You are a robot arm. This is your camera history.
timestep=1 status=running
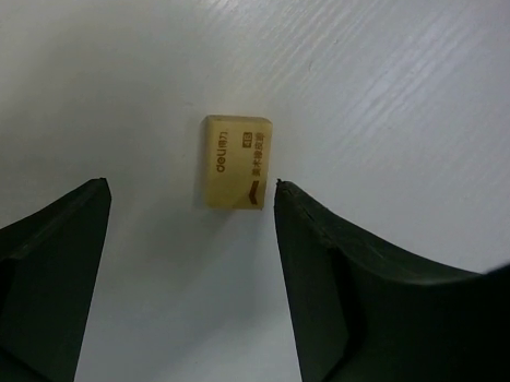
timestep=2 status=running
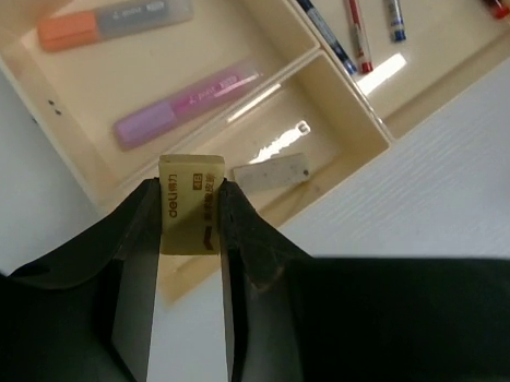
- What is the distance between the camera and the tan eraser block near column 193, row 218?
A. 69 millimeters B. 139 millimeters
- B
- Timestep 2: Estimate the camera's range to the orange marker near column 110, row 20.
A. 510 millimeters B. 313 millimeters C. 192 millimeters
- B
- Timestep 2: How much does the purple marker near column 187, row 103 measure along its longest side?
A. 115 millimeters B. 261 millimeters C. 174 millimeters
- A
